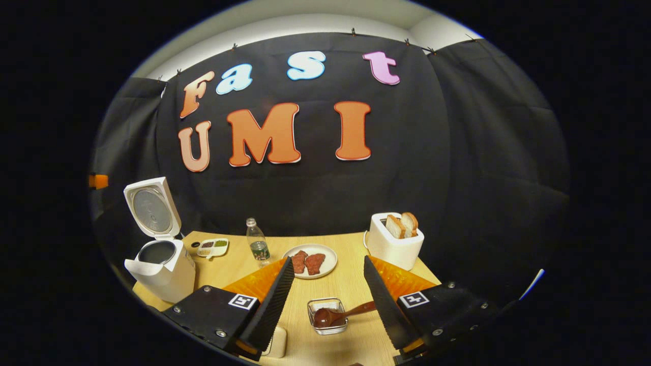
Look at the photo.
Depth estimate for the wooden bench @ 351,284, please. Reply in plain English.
The image puts the wooden bench @ 351,284 at a depth of 409mm.
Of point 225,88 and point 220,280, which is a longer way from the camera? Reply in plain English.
Between point 225,88 and point 220,280, the one lying at greater depth is point 225,88.
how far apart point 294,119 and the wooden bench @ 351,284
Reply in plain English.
Measured in 3D, the distance from point 294,119 to the wooden bench @ 351,284 is 757mm.
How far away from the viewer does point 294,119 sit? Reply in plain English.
The distance from the camera to point 294,119 is 659mm.
